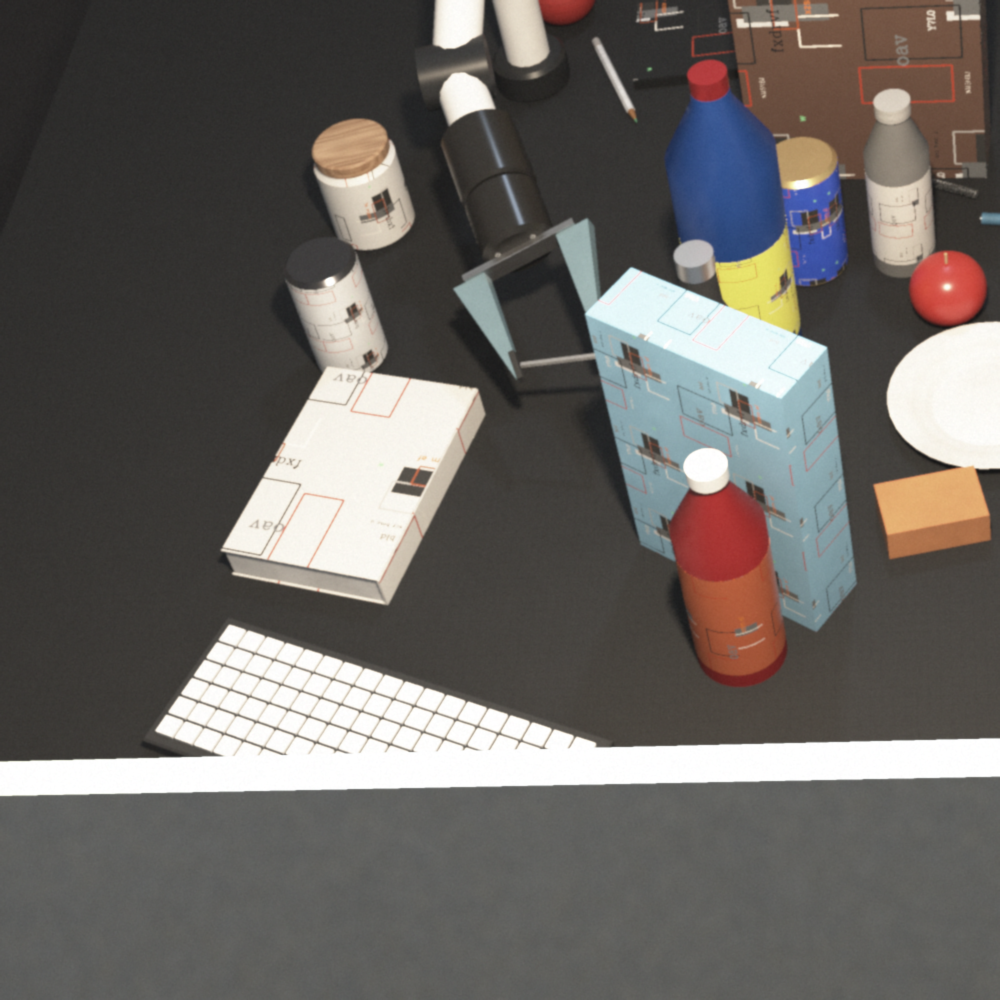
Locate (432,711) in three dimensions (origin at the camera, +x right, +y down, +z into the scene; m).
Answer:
(-0.052, 0.163, 1.624)

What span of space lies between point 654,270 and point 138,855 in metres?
0.964

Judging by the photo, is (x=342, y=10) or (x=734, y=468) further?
(x=342, y=10)

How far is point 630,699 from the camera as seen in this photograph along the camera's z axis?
1611 mm

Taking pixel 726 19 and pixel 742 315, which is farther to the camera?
pixel 726 19

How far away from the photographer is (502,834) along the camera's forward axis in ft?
3.449

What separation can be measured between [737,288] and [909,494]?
0.217 m

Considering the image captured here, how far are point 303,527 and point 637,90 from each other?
629mm

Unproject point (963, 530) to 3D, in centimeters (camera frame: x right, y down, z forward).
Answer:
(35.9, 2.4, 162.9)

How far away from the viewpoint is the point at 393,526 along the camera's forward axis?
5.691ft

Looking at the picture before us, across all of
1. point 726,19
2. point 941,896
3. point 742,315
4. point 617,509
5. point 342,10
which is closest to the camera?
point 941,896

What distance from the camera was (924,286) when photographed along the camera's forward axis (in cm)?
176.7

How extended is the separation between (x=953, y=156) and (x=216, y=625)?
0.783 metres

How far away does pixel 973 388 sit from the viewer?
5.717 feet

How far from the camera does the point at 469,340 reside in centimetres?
191.0

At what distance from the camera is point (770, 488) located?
1515 millimetres

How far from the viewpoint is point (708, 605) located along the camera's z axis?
5.016ft
